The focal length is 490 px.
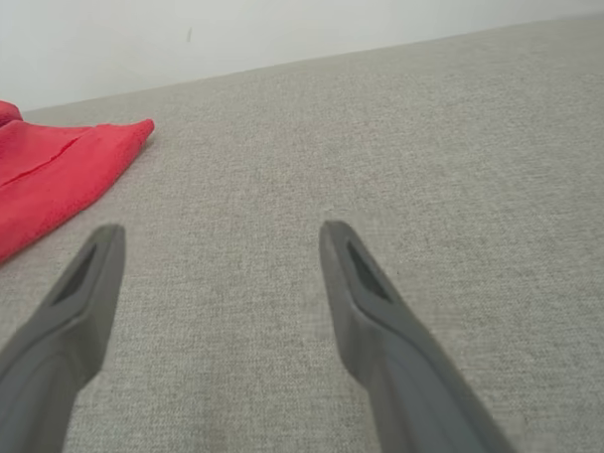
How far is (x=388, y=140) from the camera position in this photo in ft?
0.924

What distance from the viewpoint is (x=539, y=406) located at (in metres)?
0.162

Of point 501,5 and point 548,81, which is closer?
point 548,81

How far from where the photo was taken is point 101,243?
0.099m

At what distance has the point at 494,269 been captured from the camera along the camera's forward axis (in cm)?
20.3

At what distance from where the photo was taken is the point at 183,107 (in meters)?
0.367

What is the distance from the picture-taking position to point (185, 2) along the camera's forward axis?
0.547 metres

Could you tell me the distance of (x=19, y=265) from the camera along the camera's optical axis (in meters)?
0.233

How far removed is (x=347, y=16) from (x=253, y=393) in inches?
19.74

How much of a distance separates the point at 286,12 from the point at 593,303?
480mm

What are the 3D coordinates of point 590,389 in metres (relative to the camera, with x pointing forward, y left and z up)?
(0.165, -0.092, -0.052)

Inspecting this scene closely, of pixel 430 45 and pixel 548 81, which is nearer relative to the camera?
pixel 548 81

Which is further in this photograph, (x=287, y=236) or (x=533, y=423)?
(x=287, y=236)

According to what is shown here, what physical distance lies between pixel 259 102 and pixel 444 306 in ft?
0.715

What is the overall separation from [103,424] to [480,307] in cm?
14.6

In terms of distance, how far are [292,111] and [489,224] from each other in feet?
0.516

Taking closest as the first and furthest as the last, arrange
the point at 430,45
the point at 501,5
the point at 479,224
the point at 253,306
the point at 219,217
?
1. the point at 253,306
2. the point at 479,224
3. the point at 219,217
4. the point at 430,45
5. the point at 501,5

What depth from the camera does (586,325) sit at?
0.596 feet

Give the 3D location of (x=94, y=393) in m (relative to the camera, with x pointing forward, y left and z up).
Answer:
(0.178, 0.079, -0.065)

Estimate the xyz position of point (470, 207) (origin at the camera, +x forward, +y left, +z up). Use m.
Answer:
(0.232, -0.076, 0.009)

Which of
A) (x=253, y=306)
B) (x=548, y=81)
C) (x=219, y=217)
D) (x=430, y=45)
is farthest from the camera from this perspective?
(x=430, y=45)

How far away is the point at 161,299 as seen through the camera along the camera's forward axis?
20.8cm

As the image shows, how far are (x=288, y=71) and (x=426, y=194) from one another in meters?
0.210
